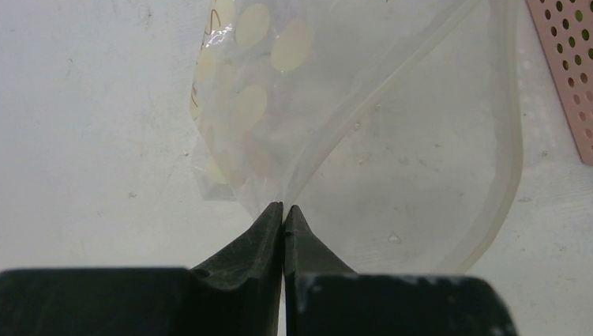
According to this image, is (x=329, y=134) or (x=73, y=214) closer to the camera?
(x=329, y=134)

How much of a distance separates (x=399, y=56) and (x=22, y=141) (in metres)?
0.396

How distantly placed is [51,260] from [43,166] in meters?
0.100

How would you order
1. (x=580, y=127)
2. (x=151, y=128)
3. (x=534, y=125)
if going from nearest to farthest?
(x=580, y=127) < (x=534, y=125) < (x=151, y=128)

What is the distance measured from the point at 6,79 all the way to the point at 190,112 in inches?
8.19

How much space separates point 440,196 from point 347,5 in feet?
0.654

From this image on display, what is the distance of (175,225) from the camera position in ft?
1.124

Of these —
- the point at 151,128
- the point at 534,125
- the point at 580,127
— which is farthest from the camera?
the point at 151,128

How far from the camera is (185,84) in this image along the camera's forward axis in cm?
33.9

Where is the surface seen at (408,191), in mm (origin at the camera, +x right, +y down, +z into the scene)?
(104, 22, 317)

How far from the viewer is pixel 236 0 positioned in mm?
328

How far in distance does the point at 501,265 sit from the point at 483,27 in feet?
0.714

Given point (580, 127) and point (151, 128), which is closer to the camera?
point (580, 127)

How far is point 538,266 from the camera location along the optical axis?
30.5cm

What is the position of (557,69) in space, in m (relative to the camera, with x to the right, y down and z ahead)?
(0.223, -0.084, 0.289)

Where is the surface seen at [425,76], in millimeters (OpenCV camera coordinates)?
(119, -84, 314)

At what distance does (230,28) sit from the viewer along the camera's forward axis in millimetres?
333

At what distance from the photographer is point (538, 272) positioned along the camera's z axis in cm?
30.5

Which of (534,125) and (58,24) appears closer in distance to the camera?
(534,125)

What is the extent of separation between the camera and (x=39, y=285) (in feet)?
0.105

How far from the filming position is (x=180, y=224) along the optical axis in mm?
342

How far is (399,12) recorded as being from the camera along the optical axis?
315mm

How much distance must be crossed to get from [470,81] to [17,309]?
346 mm
